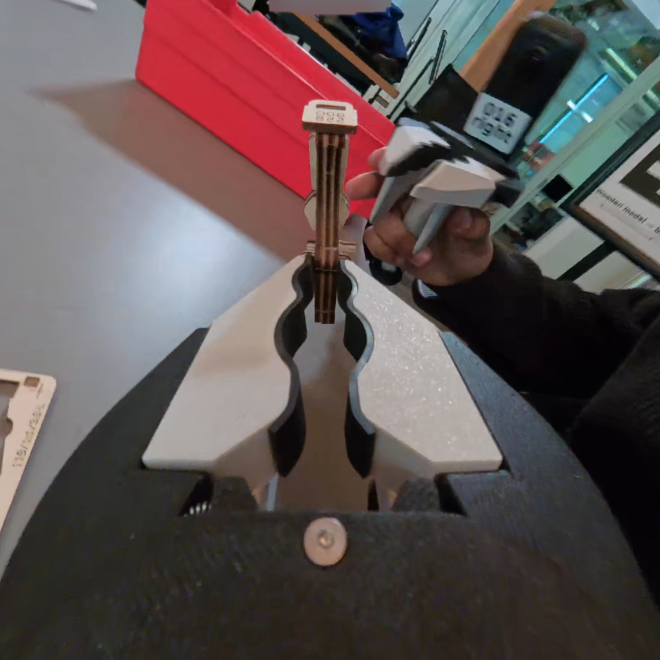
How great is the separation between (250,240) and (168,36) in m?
0.221

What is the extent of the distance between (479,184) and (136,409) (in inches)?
7.15

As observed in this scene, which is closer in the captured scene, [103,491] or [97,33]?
[103,491]

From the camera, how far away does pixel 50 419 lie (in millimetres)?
142

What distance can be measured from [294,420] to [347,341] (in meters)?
0.046

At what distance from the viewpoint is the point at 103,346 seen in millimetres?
170

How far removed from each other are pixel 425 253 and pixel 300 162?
0.200 meters

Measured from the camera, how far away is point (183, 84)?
0.343 metres

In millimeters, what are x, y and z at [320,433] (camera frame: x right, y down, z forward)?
(-5, 58, 216)

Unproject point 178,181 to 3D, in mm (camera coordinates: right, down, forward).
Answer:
(-124, -122, 285)

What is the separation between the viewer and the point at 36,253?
177mm

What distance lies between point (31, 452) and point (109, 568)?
0.360ft

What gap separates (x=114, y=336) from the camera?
0.176 meters

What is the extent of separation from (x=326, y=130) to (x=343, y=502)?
0.175 meters

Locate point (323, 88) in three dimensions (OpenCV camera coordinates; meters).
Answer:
(-0.010, -0.345, 0.483)

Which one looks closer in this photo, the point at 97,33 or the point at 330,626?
the point at 330,626

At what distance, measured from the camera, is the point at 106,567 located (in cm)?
5.1

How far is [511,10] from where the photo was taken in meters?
2.057

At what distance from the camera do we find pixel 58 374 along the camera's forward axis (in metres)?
0.152

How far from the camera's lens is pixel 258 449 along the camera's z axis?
0.228ft
